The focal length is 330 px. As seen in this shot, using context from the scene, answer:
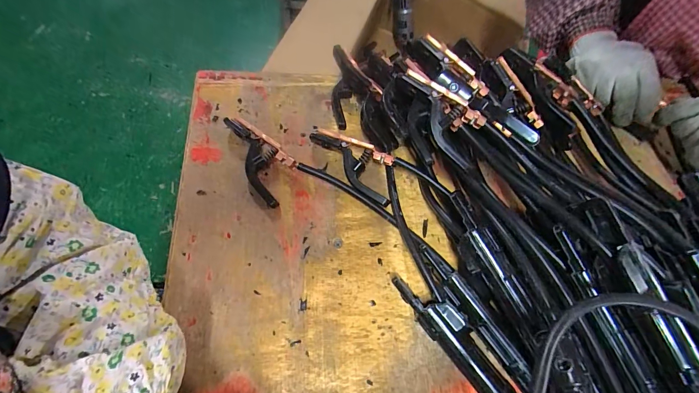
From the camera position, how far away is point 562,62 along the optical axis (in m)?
0.46

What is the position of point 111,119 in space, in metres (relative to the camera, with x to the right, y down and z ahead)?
(-0.847, -0.274, 1.175)

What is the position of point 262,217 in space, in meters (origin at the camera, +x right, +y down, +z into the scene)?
(-0.094, 0.023, 0.359)

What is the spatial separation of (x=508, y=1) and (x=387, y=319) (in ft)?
2.94

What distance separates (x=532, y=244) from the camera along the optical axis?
307mm

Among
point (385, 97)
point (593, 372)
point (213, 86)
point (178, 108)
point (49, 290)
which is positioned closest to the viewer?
point (49, 290)

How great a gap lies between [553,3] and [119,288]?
2.059 ft

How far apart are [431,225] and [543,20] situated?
376 mm

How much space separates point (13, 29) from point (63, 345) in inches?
61.55

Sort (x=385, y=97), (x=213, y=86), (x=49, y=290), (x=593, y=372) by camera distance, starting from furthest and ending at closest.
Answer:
(x=213, y=86) > (x=385, y=97) > (x=593, y=372) > (x=49, y=290)

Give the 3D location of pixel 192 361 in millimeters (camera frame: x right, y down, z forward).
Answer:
(-143, 151, 302)

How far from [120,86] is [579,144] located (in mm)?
1397

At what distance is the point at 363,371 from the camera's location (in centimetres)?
31.3

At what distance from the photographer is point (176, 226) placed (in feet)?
1.14

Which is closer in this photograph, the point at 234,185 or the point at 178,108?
the point at 234,185

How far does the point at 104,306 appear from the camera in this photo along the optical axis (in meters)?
0.23

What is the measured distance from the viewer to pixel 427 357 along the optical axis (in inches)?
12.64

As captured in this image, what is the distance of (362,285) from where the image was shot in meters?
0.34

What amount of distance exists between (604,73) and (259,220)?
0.46 m

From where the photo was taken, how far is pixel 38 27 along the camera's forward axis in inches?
47.09

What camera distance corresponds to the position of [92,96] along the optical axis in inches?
46.46

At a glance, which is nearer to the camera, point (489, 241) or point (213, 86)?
point (489, 241)

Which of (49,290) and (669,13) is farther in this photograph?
(669,13)
